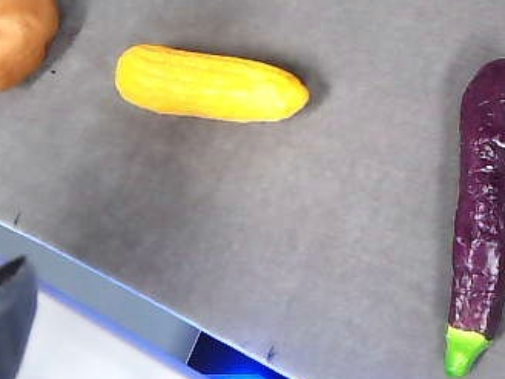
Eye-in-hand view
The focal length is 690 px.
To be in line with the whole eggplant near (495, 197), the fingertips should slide 4.2 inches right.
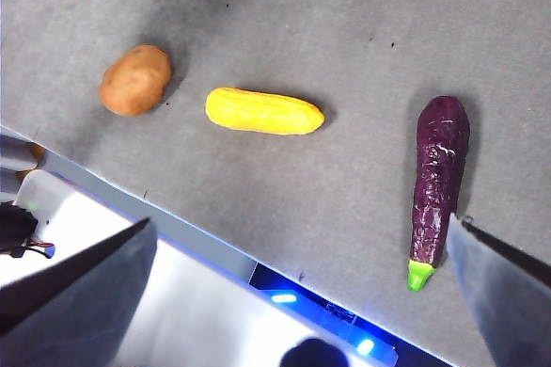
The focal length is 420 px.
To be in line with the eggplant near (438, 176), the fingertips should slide 4.3 inches right.
